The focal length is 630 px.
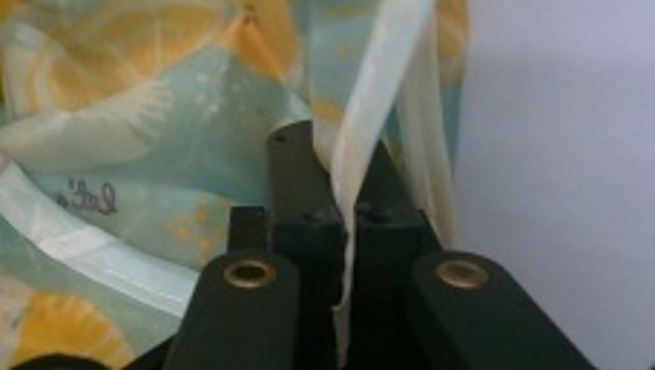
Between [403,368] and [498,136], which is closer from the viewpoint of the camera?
[403,368]

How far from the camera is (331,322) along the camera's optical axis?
80 mm

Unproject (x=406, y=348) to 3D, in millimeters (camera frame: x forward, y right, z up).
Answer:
(77, 9, -19)

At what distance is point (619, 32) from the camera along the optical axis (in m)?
0.127

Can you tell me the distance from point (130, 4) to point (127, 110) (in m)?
0.030

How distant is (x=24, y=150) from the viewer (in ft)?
0.403

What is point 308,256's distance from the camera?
0.078m

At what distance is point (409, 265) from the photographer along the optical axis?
0.256ft

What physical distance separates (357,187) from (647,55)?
7.5 cm

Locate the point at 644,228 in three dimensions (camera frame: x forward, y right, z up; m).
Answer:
(0.113, 0.054, -0.007)

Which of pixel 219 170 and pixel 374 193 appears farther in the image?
pixel 219 170

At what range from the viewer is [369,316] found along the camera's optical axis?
0.080 m

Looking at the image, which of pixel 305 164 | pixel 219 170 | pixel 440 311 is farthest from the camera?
pixel 219 170

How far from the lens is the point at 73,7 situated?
13.5 centimetres

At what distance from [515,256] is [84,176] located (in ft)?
0.277

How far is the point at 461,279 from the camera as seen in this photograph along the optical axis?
71mm

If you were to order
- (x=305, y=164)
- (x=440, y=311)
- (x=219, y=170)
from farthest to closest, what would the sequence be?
1. (x=219, y=170)
2. (x=305, y=164)
3. (x=440, y=311)

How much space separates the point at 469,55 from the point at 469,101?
1.1 centimetres

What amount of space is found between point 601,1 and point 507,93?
0.095 feet

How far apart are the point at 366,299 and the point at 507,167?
0.174ft

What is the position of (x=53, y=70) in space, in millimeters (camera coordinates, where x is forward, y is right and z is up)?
(133, -61, 26)

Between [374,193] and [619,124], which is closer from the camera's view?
[374,193]

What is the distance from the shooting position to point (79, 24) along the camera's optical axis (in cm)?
13.7
